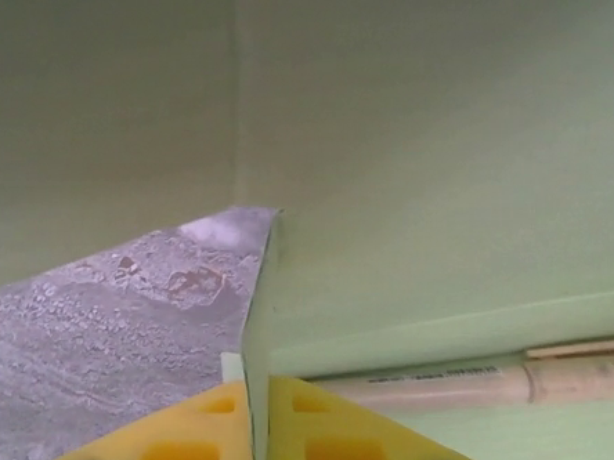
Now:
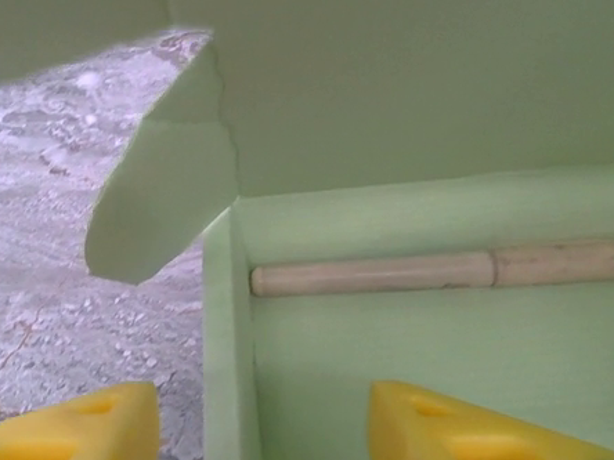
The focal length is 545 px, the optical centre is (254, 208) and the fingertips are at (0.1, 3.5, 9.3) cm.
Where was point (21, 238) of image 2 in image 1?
[24, 360]
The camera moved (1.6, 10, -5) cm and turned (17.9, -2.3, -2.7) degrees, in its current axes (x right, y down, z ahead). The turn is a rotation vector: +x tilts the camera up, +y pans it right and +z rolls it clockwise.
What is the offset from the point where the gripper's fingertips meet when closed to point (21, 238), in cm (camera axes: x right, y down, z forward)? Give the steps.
In image 1: (24, 360)
Lens distortion: small
Corrected for the turn = (24, 360) rotated by (-17.9, 2.3, 2.7) degrees = (5, 551)
Parallax in y = 551 − 238 = 313 px
Pixels from centre = 551 − 208 = 343 px
Depth = (focal length × move down − pixels from centre × move ahead) ÷ parallax = (545 × 10 − 343 × (-5)) ÷ 313 = (5450 − (-1715)) ÷ 313 = 7165 ÷ 313 = 22.9 cm
Right of the camera = (x − centre x) × depth ÷ focal length = (21 − 254) × 22.9 ÷ 545 = -9.8 cm
Down from the camera = (y − centre y) × depth ÷ focal length = (238 − 208) × 22.9 ÷ 545 = 1.3 cm
From the fingertips = (right, down, depth) − fingertips = (-9.8, 1.3, 22.9) − (0.1, 3.5, 9.3) = (-9.9, -2.2, 13.6) cm
Between the fingers? no
